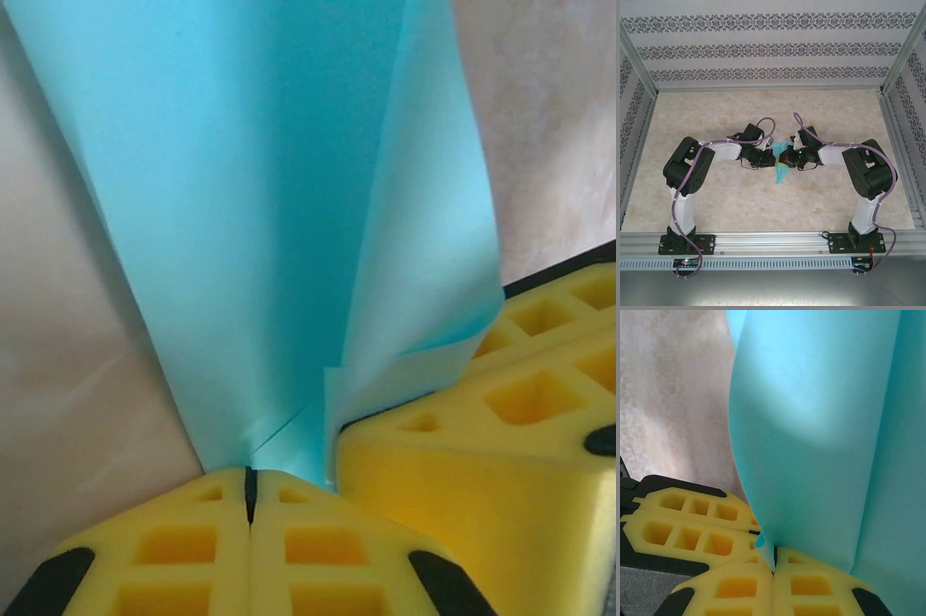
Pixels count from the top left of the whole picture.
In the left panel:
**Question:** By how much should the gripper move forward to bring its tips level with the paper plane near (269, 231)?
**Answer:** 1.6 cm

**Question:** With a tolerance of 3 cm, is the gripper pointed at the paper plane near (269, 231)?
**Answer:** no

